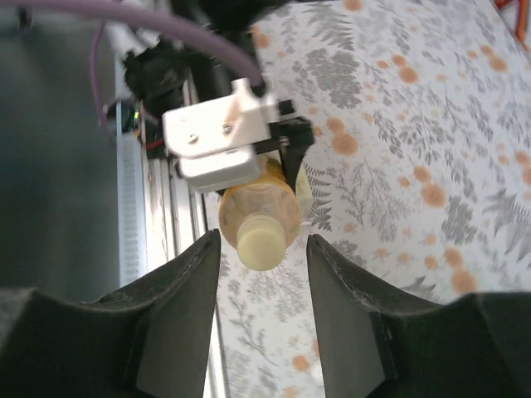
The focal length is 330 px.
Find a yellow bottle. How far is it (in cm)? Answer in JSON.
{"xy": [260, 215], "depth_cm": 20.6}
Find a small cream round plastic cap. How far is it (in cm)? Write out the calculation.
Pixel: (260, 234)
Edge pixels: (261, 215), (261, 270)
Apparent size = 270 - 215 = 55 px
Actual size ~ 3.4 cm
Depth = focal length * actual size / apparent size = 330 * 3.4 / 55 = 20.4 cm
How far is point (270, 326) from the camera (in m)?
0.456
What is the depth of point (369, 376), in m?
0.067
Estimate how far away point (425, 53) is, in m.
0.676
